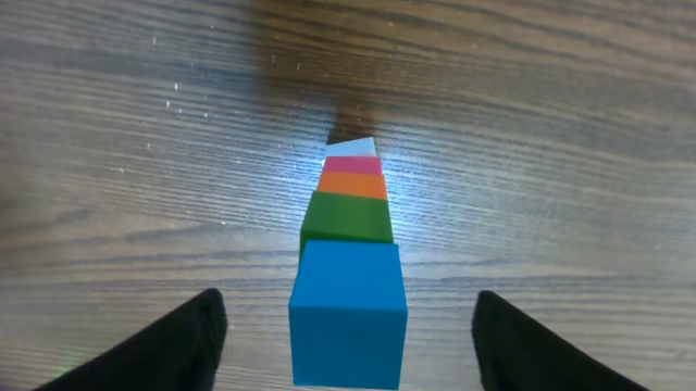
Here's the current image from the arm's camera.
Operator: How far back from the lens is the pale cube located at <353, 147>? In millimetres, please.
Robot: 189
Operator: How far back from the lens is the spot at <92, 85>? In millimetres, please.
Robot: 184
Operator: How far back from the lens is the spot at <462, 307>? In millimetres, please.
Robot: 233
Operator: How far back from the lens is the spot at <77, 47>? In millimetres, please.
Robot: 177
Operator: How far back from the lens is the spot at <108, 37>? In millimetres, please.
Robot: 175
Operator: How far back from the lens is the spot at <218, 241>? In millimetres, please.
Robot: 219
